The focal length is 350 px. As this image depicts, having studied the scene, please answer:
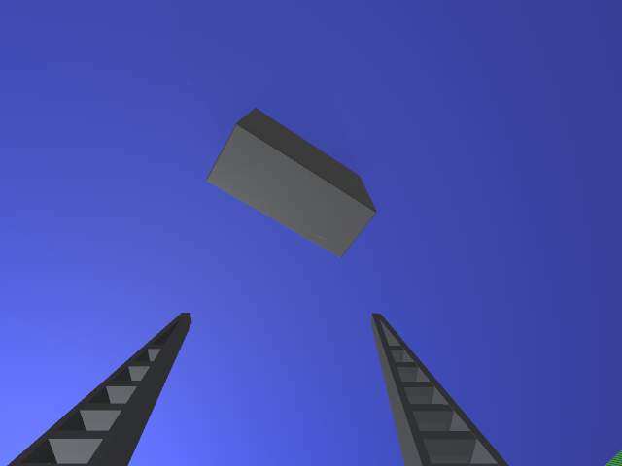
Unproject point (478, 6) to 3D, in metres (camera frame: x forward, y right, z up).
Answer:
(0.271, 0.130, 0.176)

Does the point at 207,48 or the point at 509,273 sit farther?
the point at 509,273

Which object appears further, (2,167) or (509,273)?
(509,273)

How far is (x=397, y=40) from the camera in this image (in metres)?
0.28

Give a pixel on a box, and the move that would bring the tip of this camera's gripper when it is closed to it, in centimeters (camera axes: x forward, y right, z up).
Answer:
[293,183], offset (9.7, 0.0, 6.7)

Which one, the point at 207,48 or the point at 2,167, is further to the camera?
the point at 2,167

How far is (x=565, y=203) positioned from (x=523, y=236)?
0.157 feet

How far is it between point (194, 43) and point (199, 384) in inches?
15.16

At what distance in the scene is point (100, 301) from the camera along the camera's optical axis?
38.7 centimetres

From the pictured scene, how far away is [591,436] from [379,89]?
569 mm

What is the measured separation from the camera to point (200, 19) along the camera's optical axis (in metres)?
0.27

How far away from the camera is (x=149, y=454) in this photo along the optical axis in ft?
1.65

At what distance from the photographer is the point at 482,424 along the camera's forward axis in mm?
482

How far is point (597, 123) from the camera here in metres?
0.31

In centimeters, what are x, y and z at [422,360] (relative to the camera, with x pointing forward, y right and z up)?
(43.0, 13.7, -15.7)

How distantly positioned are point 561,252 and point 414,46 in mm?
262

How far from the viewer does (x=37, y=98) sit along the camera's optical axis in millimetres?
296

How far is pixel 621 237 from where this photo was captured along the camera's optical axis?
360mm
